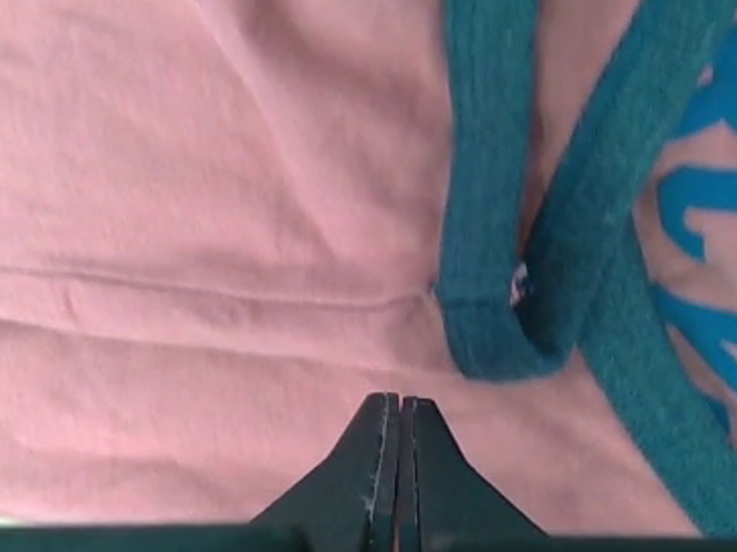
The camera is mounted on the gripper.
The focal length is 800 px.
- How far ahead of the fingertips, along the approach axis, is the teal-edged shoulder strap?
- about 0.7 inches
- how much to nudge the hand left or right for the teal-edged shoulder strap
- right: 1.4 inches
